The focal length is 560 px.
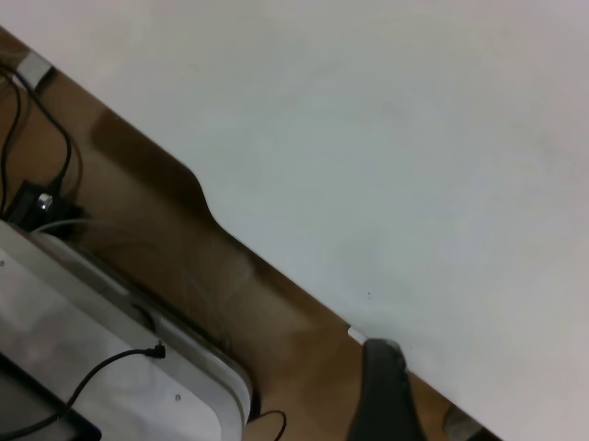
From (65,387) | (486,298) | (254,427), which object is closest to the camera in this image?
(486,298)

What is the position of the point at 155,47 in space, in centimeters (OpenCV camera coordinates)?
(-12.3, -16.5, 52.0)

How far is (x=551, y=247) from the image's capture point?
495mm

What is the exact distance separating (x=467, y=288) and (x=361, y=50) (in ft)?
0.77

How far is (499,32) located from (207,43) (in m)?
0.27

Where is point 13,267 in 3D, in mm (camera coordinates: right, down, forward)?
(-377, 58, 771)

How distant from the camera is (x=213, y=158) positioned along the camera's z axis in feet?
1.67

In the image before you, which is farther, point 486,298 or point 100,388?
point 100,388

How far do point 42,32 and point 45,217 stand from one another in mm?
837

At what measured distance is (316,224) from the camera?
1.644 ft

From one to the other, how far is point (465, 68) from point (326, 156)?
5.89 inches

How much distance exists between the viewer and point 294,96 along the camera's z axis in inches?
20.18

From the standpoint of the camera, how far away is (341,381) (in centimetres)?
125.3

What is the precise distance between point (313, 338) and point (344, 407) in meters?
0.17

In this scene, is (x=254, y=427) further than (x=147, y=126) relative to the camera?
Yes

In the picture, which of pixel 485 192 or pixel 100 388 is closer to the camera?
pixel 485 192

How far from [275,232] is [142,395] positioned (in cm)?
37.7

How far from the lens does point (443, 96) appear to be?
51.0 cm

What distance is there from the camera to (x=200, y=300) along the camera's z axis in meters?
1.28

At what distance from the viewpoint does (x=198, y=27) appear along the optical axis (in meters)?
0.52

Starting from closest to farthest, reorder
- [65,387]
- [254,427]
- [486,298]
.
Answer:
1. [486,298]
2. [65,387]
3. [254,427]

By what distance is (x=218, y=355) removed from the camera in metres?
0.99

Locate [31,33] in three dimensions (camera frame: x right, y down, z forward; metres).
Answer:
(-0.239, -0.178, 0.524)
